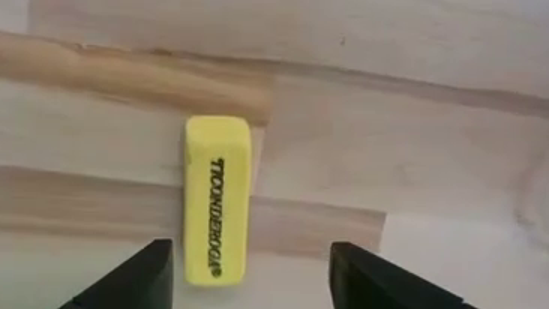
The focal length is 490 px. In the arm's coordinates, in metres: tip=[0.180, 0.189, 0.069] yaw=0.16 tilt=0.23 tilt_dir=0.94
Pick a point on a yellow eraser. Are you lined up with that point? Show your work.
Yellow eraser: at (215, 134)
Where the gripper would land: (210, 198)
Gap right in the picture: about 0.003 m
Gap up in the picture: about 0.022 m
Picture right, in the arm's axes = (cos(yaw), sin(yaw)) = (cos(0.16), sin(0.16)) = (0.987, 0.159)
Picture up, in the arm's axes = (-sin(yaw), cos(yaw)) = (-0.159, 0.987)
Move = gap right * picture right + gap up * picture up = 0.003 * (0.987, 0.159) + 0.022 * (-0.159, 0.987) = (-0.001, 0.022) m
Target = tip + move = (0.180, 0.189) + (-0.001, 0.022) = (0.179, 0.211) m
Distance to move = sqrt((-0.001)^2 + 0.022^2) = 0.022 m
Lined up (within 0.02 m)? 0.022 >= 0.02, so no
